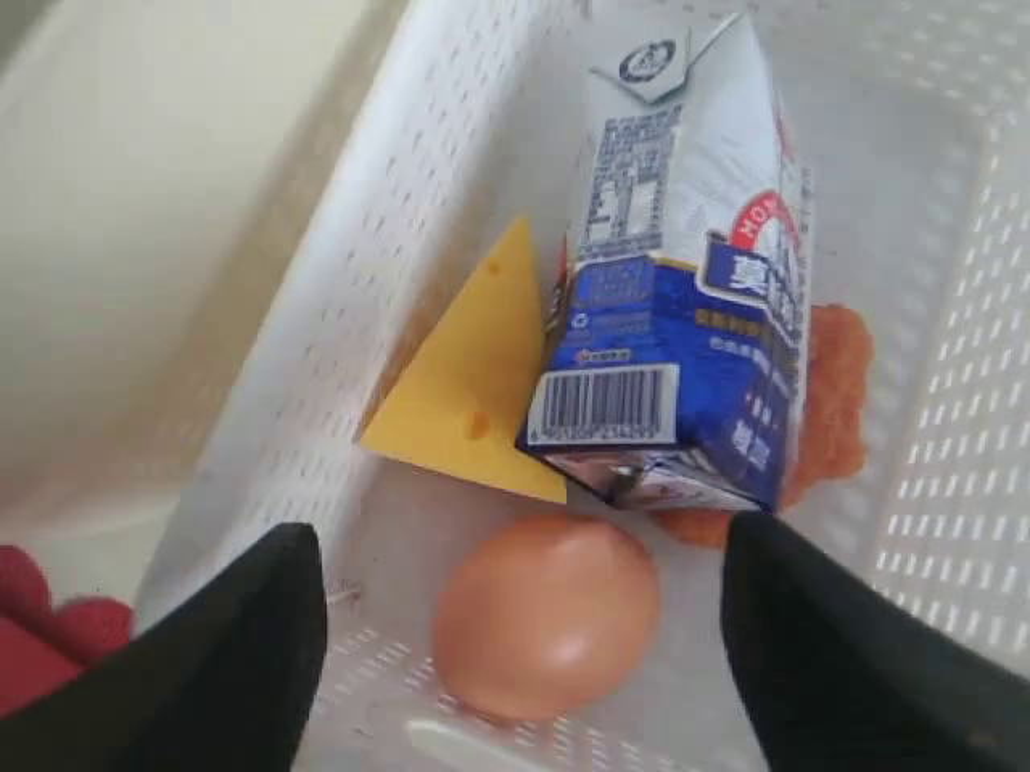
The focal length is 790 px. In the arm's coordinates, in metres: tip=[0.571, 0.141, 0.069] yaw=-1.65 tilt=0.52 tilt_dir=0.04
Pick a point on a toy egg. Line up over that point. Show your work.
Toy egg: at (547, 621)
Where the gripper would land: (531, 548)
Gap right in the picture ≈ 0.003 m
Gap up in the picture ≈ -0.015 m
Picture right, in the arm's axes = (cos(yaw), sin(yaw)) = (cos(-1.65), sin(-1.65)) = (-0.079, -0.997)
Picture up, in the arm's axes = (-sin(yaw), cos(yaw)) = (0.997, -0.079)
Move = gap right × picture right + gap up × picture up = 0.003 × (-0.079, -0.997) + (-0.015) × (0.997, -0.079) = (-0.015, -0.002) m
Target = tip + move = (0.571, 0.141) + (-0.015, -0.002) = (0.556, 0.139) m
Length of the move = √((-0.015)² + (-0.002)²) = 0.015 m
Already lined up (within 0.02 m)? 0.015 < 0.02, so yes
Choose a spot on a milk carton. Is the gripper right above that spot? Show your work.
Milk carton: at (683, 274)
Where the gripper would land: (531, 548)
Gap right in the picture ≈ 0.029 m
Gap up in the picture ≈ 0.055 m
Picture right, in the arm's axes = (cos(yaw), sin(yaw)) = (cos(-1.65), sin(-1.65)) = (-0.079, -0.997)
Picture up, in the arm's axes = (-sin(yaw), cos(yaw)) = (0.997, -0.079)
Move = gap right × picture right + gap up × picture up = 0.029 × (-0.079, -0.997) + 0.055 × (0.997, -0.079) = (0.053, -0.033) m
Target = tip + move = (0.571, 0.141) + (0.053, -0.033) = (0.624, 0.108) m
Length of the move = √(0.053² + (-0.033)²) = 0.062 m
Lined up (within 0.02 m)? 0.062 ≥ 0.02, so no
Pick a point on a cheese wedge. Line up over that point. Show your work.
Cheese wedge: at (475, 377)
Where the gripper would land: (531, 548)
Gap right in the picture ≈ -0.014 m
Gap up in the picture ≈ 0.039 m
Picture right, in the arm's axes = (cos(yaw), sin(yaw)) = (cos(-1.65), sin(-1.65)) = (-0.079, -0.997)
Picture up, in the arm's axes = (-sin(yaw), cos(yaw)) = (0.997, -0.079)
Move = gap right × picture right + gap up × picture up = -0.014 × (-0.079, -0.997) + 0.039 × (0.997, -0.079) = (0.040, 0.011) m
Target = tip + move = (0.571, 0.141) + (0.040, 0.011) = (0.611, 0.152) m
Length of the move = √(0.040² + 0.011²) = 0.041 m
Already lined up (within 0.02 m)? 0.041 ≥ 0.02, so no
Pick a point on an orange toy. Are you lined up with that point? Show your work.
Orange toy: at (829, 404)
Where the gripper would land: (531, 548)
Gap right in the picture ≈ 0.070 m
Gap up in the picture ≈ 0.035 m
Picture right, in the arm's axes = (cos(yaw), sin(yaw)) = (cos(-1.65), sin(-1.65)) = (-0.079, -0.997)
Picture up, in the arm's axes = (-sin(yaw), cos(yaw)) = (0.997, -0.079)
Move = gap right × picture right + gap up × picture up = 0.070 × (-0.079, -0.997) + 0.035 × (0.997, -0.079) = (0.029, -0.073) m
Target = tip + move = (0.571, 0.141) + (0.029, -0.073) = (0.600, 0.068) m
Length of the move = √(0.029² + (-0.073)²) = 0.079 m
Lined up (within 0.02 m)? 0.079 ≥ 0.02, so no
